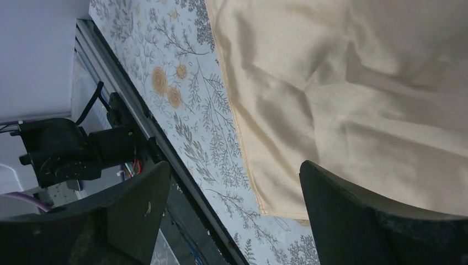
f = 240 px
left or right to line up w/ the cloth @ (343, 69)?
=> Right
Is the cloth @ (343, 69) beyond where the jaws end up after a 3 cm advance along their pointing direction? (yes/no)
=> Yes
